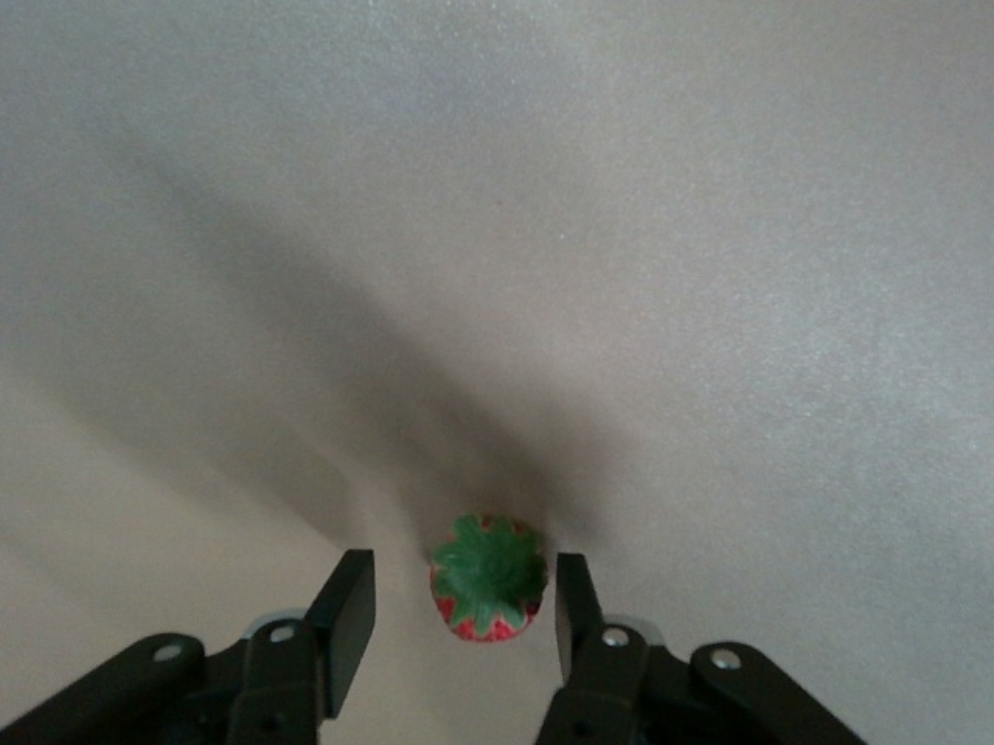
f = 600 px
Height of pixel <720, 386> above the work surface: 0 cm
